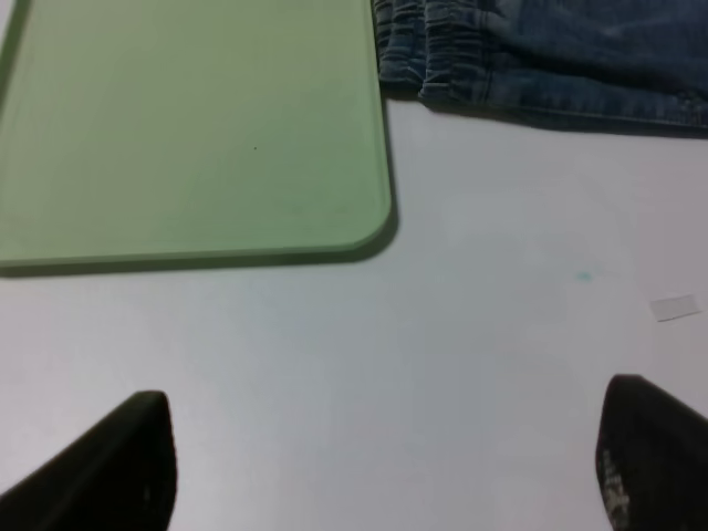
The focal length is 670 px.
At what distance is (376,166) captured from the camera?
381 millimetres

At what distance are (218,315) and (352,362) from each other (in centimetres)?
7.1

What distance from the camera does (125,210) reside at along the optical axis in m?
0.364

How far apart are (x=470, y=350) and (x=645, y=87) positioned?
0.204 metres

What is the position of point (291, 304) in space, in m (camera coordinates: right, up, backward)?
(-0.031, -0.020, -0.337)

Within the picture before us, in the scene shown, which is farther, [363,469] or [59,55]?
[59,55]

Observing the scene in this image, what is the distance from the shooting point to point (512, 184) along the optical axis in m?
0.377

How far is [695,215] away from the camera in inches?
14.41

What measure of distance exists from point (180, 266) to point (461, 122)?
183mm

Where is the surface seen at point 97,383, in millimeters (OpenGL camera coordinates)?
(-119, -55, -316)

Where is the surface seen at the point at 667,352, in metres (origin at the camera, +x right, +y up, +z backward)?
(0.150, -0.042, -0.324)

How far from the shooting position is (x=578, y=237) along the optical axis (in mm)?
358

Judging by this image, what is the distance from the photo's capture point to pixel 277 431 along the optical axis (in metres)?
0.304

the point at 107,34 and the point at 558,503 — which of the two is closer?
the point at 558,503

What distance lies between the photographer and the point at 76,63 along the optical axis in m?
0.419

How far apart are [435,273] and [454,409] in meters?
0.072

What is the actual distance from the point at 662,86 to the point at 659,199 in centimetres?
8.1

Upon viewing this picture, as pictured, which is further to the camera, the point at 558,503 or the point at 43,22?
the point at 43,22

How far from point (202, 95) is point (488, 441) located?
0.257 metres

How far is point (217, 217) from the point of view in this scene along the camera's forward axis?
0.362m

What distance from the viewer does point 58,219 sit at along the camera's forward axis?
1.185ft
